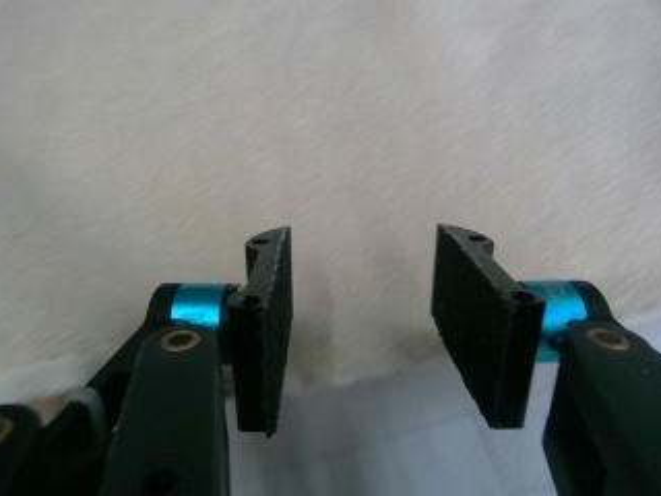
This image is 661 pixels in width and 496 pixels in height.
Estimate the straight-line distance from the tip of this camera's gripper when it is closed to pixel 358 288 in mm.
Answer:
51

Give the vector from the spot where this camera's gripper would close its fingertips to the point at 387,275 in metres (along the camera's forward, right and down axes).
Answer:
(0.051, 0.015, 0.004)

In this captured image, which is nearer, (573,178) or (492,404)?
(492,404)

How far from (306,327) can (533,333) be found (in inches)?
3.87

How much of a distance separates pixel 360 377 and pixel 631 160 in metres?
0.129

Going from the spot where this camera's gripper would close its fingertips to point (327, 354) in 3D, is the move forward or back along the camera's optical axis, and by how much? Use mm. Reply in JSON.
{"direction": "forward", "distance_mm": 44}

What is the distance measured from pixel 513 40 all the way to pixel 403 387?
0.496 feet

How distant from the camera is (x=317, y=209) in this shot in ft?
0.572

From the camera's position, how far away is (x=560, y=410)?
70 millimetres

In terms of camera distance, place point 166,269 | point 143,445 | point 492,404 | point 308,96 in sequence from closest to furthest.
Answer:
point 143,445, point 492,404, point 166,269, point 308,96

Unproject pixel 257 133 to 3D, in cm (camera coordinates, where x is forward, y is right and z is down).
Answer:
(18.8, -3.1, -4.8)

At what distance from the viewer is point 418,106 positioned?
186 mm

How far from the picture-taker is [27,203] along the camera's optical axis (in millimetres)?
176

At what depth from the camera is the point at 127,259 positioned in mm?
168

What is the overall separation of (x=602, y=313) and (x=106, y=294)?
156mm

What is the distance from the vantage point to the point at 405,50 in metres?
0.193

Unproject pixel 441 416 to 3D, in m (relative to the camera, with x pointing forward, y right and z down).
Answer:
(0.149, 0.036, 0.056)

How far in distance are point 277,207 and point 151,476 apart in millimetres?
135

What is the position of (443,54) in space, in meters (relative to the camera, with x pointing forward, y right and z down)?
(0.192, 0.048, -0.082)

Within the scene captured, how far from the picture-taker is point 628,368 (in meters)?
0.060

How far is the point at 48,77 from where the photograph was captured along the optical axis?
201 mm

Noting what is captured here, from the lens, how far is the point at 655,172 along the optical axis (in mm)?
167

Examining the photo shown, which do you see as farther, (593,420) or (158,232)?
(158,232)

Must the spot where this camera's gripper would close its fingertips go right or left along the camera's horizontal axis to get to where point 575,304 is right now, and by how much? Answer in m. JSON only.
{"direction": "right", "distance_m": 0.035}

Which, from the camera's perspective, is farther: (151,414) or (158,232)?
(158,232)

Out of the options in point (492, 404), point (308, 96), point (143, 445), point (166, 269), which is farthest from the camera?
point (308, 96)

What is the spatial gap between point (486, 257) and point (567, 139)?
0.116 meters
